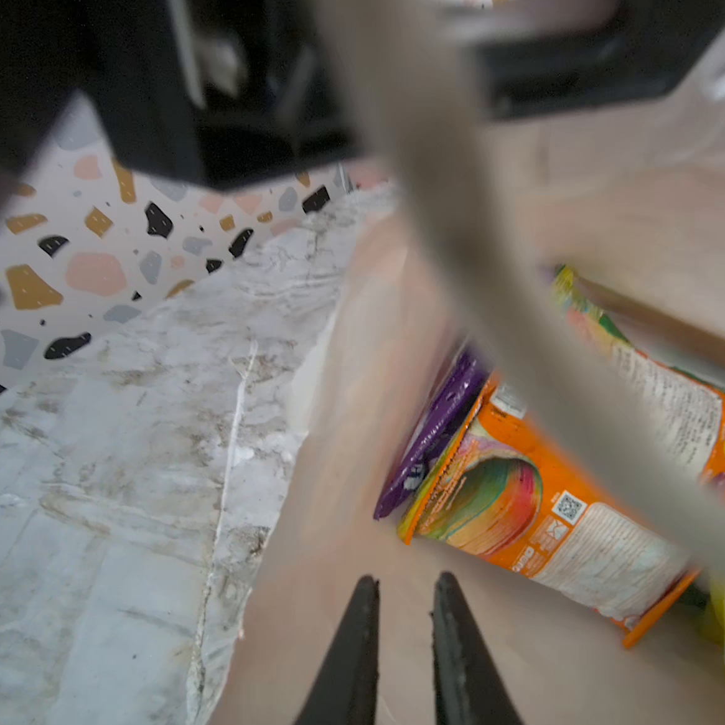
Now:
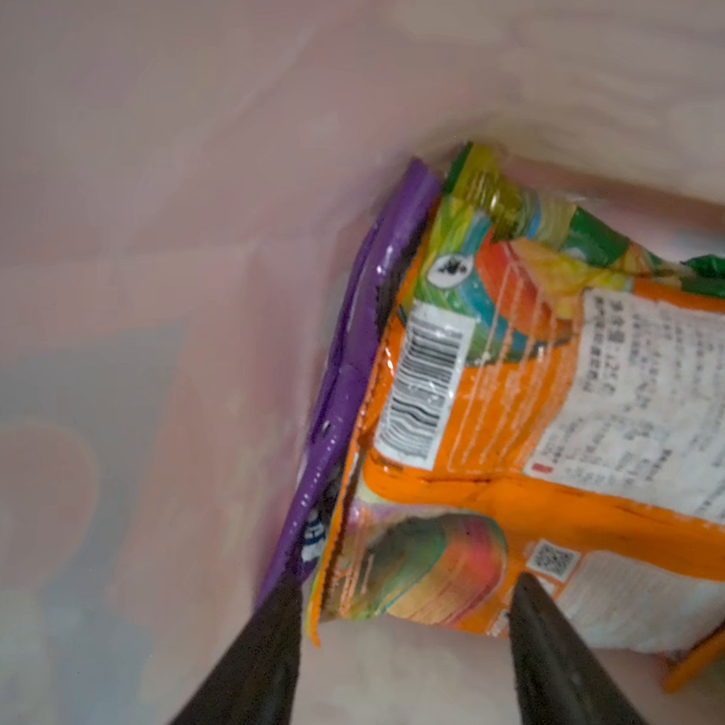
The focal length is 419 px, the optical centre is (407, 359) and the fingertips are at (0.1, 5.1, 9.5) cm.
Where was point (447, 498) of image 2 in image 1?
[521, 445]
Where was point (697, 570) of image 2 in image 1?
[653, 527]
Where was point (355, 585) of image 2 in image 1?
[445, 501]
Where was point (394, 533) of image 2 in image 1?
[480, 467]
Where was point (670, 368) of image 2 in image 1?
[650, 390]
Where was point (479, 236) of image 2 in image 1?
[568, 305]
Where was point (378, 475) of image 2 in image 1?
[490, 418]
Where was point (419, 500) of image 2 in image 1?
[507, 441]
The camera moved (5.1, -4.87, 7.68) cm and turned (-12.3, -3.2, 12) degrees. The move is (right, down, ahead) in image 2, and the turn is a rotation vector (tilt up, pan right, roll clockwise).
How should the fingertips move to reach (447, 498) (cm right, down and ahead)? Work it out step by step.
Match in image 1: (521, 445)
Lens distortion: small
Corrected for the turn = (521, 445) rotated by (12.3, 3.2, -12) degrees = (551, 327)
Shift in y = 327 - 498 = -171 px
Pixels from centre = 327 - 359 = -32 px
Depth = (focal length * move down - pixels from centre * move ahead) / shift = (419 * (-4.87) - (-32) * 7.68) / (-171) = (-2040.53 - (-245.76)) / (-171) = -1794.77 / (-171) = 10.5 cm
Right of the camera ~ 1.0 cm
Down from the camera ~ 3.3 cm
From the fingertips = (right, down, depth) - fingertips = (1.0, 3.3, 10.5) - (0.1, 5.1, 9.5) = (0.9, -1.8, 1.0) cm
Would closing now pinch that exact spot? no
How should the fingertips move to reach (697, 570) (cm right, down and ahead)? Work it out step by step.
Match in image 1: (653, 527)
Lens distortion: small
Corrected for the turn = (653, 527) rotated by (12.3, 3.2, -12) degrees = (693, 379)
Shift in y = 379 - 570 = -191 px
Pixels from centre = 379 - 359 = 20 px
Depth = (focal length * move down - pixels from centre * move ahead) / shift = (419 * (-4.87) - 20 * 7.68) / (-191) = (-2040.53 - 153.6) / (-191) = -2194.13 / (-191) = 11.5 cm
Right of the camera ~ 8.0 cm
Down from the camera ~ 5.4 cm
From the fingertips = (right, down, depth) - fingertips = (8.0, 5.4, 11.5) - (0.1, 5.1, 9.5) = (7.9, 0.3, 2.0) cm
Would closing now pinch that exact spot? no
